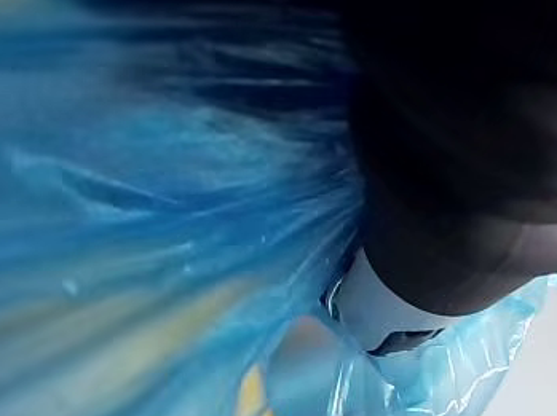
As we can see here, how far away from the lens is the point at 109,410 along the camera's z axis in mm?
119

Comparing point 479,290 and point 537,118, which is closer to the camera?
point 537,118

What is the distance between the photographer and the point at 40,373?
0.117m

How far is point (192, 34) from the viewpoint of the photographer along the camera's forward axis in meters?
0.116

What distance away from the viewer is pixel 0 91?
121mm

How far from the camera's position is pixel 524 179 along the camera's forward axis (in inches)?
2.90

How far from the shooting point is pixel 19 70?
0.399ft

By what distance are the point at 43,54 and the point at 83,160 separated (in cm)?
2.3

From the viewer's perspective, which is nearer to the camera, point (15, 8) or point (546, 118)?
point (546, 118)

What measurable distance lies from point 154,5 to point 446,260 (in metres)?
0.082

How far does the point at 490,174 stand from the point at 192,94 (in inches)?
2.84

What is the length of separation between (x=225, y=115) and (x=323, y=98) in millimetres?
23

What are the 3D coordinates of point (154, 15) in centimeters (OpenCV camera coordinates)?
(-2.5, -4.1, 11.6)

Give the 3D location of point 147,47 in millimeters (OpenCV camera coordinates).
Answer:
(-28, -35, 119)

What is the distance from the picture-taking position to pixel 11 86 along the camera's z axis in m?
0.121

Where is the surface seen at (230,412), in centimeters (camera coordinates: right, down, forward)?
(-1.3, 5.4, 12.7)

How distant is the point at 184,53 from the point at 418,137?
0.060 meters

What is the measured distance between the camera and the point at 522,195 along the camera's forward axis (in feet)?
0.252

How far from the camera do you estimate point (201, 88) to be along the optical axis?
12.0 cm

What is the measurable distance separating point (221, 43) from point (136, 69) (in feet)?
0.066
